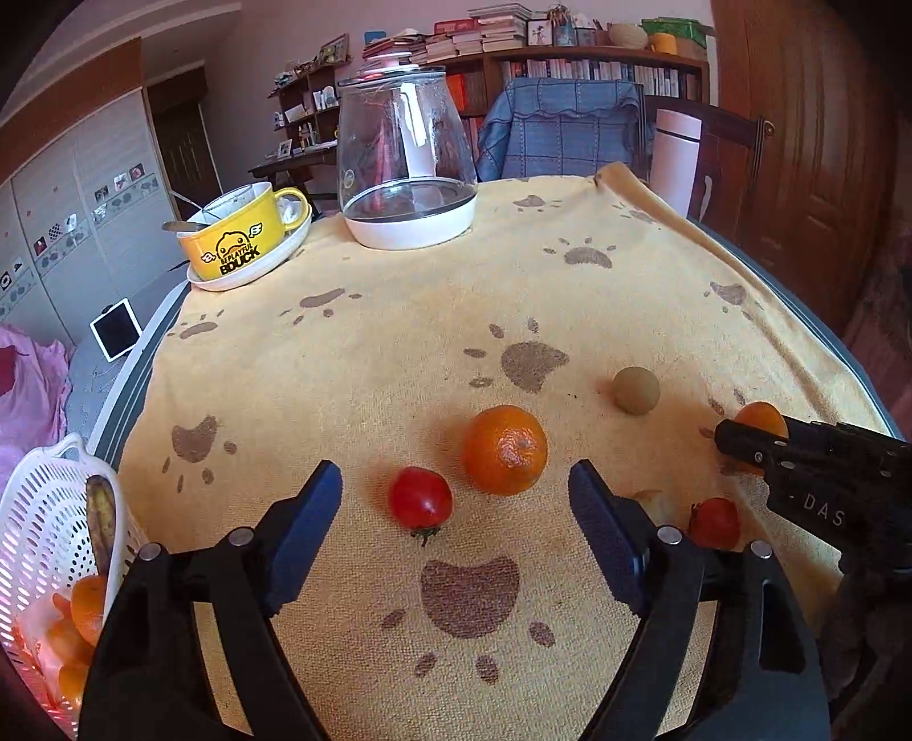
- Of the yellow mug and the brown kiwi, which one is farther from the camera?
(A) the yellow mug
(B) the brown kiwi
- A
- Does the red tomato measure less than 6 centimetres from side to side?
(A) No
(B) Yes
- B
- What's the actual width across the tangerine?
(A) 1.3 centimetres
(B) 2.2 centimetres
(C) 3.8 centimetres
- C
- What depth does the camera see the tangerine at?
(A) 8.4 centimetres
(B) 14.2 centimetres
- B
